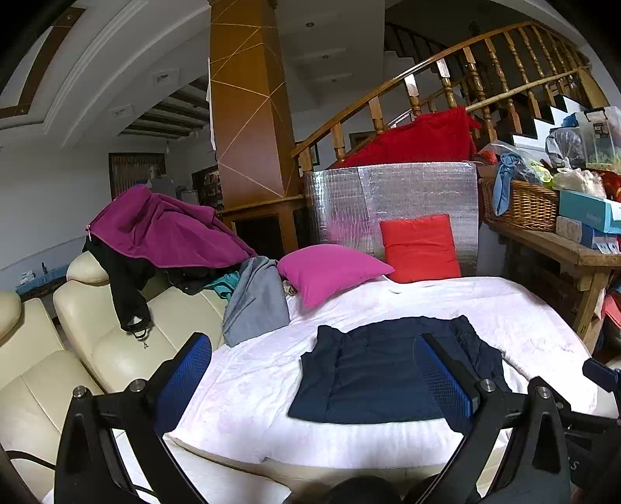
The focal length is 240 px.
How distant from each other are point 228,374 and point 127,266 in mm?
449

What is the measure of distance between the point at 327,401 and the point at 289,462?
158 mm

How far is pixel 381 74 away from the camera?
3.119 m

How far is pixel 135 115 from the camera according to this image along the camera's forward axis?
89.95 inches

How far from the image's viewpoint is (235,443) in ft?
1.285

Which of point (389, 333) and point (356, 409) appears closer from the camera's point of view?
point (356, 409)

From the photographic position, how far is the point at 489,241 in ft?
3.679

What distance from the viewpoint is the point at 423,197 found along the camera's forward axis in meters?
1.171

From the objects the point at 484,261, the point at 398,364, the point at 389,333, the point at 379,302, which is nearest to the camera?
the point at 398,364

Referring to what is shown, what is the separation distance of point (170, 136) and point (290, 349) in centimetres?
516.4

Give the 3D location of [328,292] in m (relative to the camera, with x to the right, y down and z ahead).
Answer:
(0.068, 0.103, 0.856)

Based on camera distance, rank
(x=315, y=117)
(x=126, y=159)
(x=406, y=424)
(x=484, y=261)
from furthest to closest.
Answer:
(x=315, y=117), (x=126, y=159), (x=484, y=261), (x=406, y=424)

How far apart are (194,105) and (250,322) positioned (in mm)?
3939

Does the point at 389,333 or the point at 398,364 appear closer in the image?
the point at 398,364

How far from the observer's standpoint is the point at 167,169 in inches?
158.31

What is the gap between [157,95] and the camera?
212.6 cm

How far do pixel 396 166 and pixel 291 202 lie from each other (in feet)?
1.989

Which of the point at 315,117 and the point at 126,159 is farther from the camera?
the point at 315,117

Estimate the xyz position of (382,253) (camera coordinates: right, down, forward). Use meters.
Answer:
(0.420, -0.062, 1.329)

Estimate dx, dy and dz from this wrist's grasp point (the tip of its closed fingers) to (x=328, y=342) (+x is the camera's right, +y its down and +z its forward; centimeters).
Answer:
(4.9, 16.9, 46.9)

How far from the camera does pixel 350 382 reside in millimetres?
457

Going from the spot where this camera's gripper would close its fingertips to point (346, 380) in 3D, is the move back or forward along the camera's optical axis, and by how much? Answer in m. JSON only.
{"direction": "forward", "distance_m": 0.332}

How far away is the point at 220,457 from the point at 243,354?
0.375m

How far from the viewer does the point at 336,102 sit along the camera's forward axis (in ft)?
12.470

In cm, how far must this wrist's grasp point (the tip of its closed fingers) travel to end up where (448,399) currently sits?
8.3

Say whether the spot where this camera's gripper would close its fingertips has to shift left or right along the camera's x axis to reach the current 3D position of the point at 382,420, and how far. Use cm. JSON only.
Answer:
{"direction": "right", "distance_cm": 14.2}

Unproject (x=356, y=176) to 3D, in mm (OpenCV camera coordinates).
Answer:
(258, -484, 1231)
